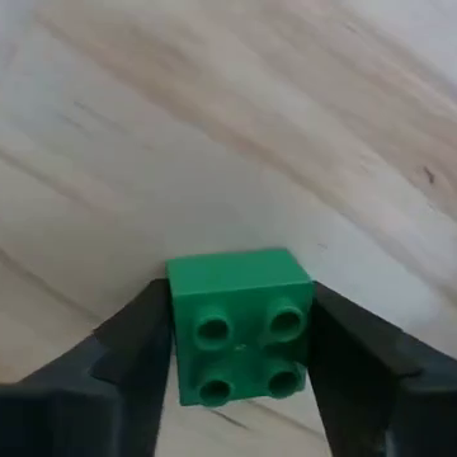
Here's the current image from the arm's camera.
### Can I get the width of the green studded plastic brick near (240, 291)?
29 mm

### Could you estimate how far the green studded plastic brick near (240, 291) is from the camera?
89 mm

